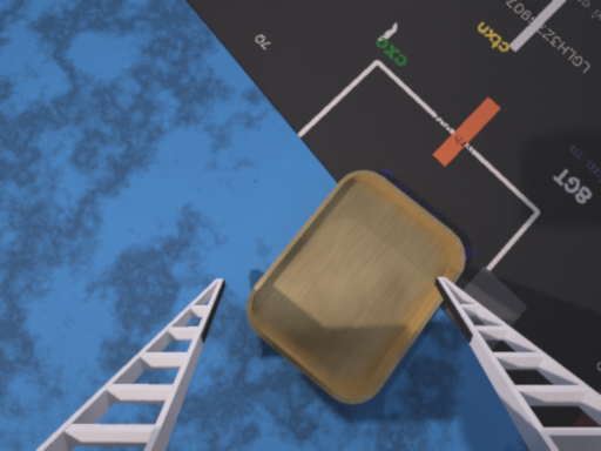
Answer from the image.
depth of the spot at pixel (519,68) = 20.1 centimeters
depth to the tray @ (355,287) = 17.3 centimeters
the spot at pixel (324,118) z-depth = 19.0 centimeters
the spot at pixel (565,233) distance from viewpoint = 18.8 centimeters
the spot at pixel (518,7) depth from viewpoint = 20.7 centimeters
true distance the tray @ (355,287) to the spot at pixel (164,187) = 12.7 centimeters
